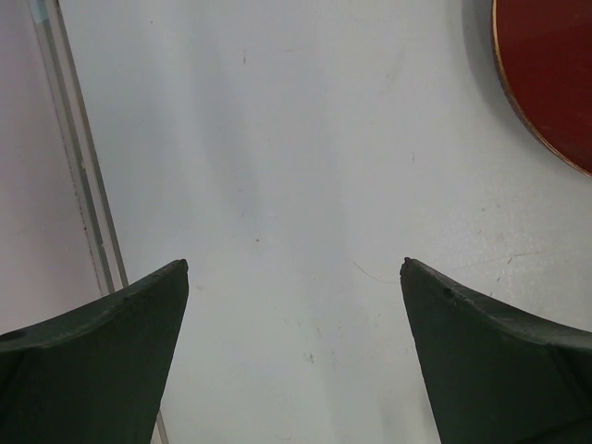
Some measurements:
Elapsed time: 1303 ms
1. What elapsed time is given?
1303 ms
2. How far is pixel (x=392, y=25) from me, looking through this camera (cm)?
30.5 centimeters
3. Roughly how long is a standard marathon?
A standard marathon is about 42.2 kilometres long.
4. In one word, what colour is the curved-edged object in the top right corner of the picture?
Red
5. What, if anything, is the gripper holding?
Nothing
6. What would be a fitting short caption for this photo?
Open gripper above a scuffed white surface
7. Say the depth of pixel (x=542, y=246). Use cm.
31.5 centimeters
